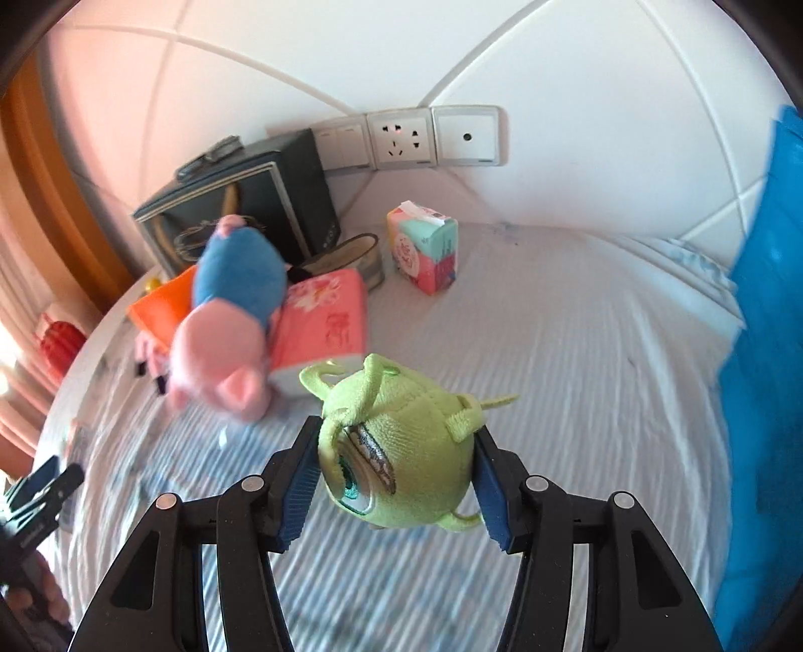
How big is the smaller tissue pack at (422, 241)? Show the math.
True span ≈ 9.2 cm
Opposite edges: (422, 206), (422, 291)
Apparent span = 291 - 206 = 85 px
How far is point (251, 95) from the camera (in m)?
0.291
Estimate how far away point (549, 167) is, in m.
0.321
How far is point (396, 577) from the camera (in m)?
0.173
